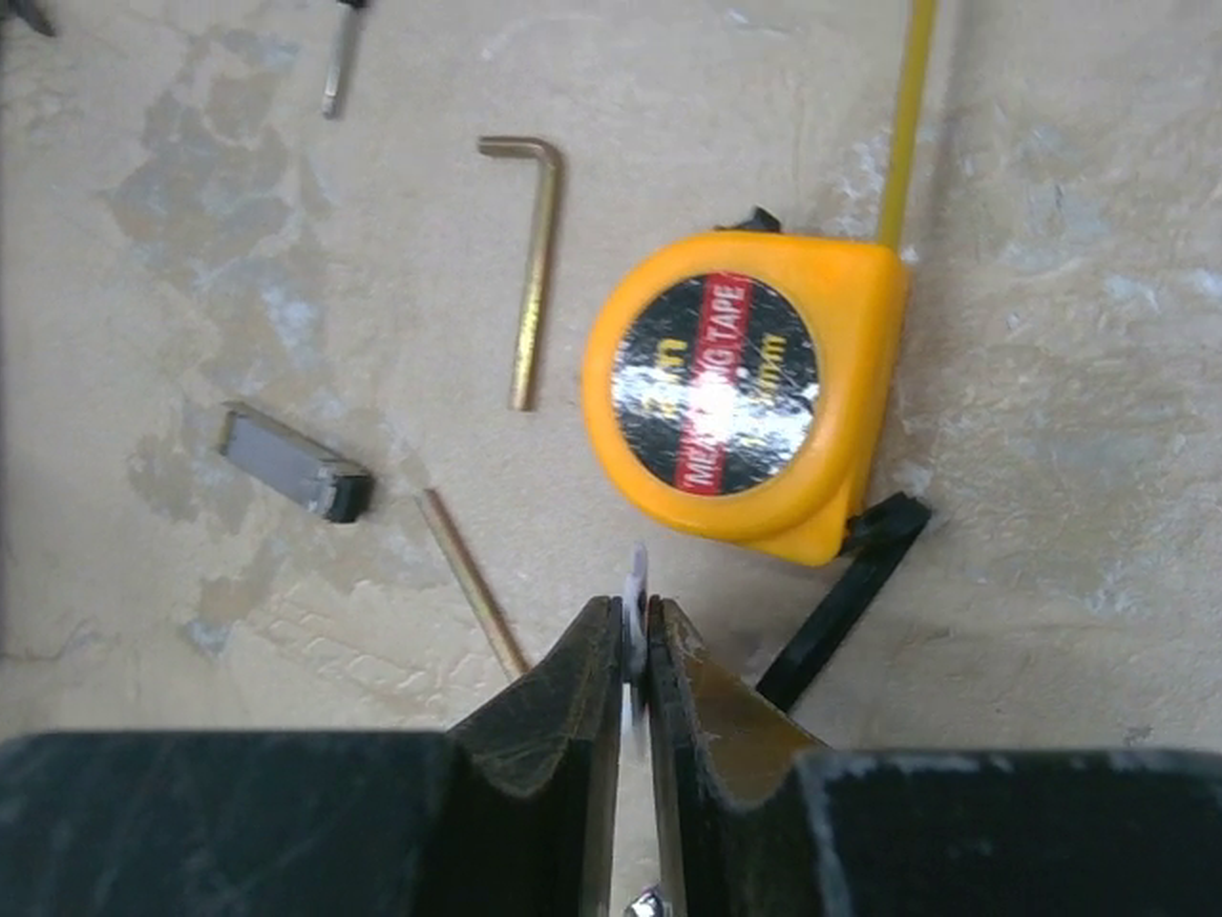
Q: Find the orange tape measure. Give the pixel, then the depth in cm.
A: (747, 392), 14.6 centimeters
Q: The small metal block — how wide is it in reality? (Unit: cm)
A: Approx. 1.6 centimeters
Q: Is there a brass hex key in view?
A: Yes
